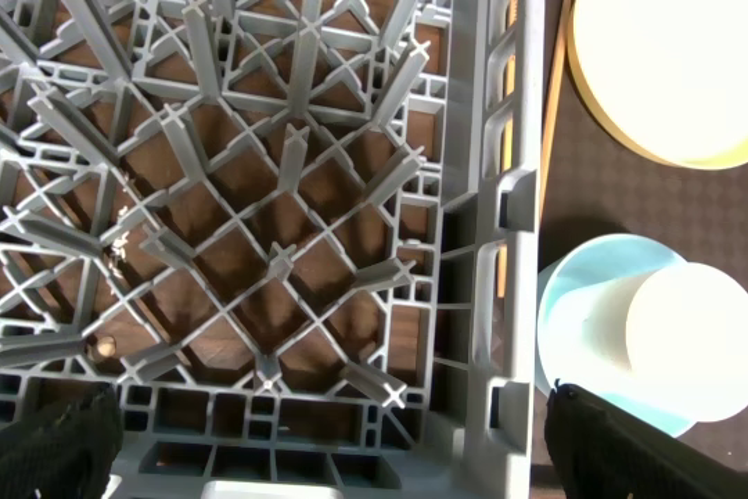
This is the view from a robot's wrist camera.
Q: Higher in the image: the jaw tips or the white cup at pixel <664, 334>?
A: In the image, the white cup at pixel <664, 334> appears higher than the jaw tips.
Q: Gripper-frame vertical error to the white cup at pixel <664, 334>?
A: The gripper should go 2.2 inches down.
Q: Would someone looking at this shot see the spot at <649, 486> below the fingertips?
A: Yes.
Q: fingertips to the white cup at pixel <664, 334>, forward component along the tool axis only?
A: 4.0 inches ahead.
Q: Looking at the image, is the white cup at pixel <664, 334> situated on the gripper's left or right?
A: I'd say right.
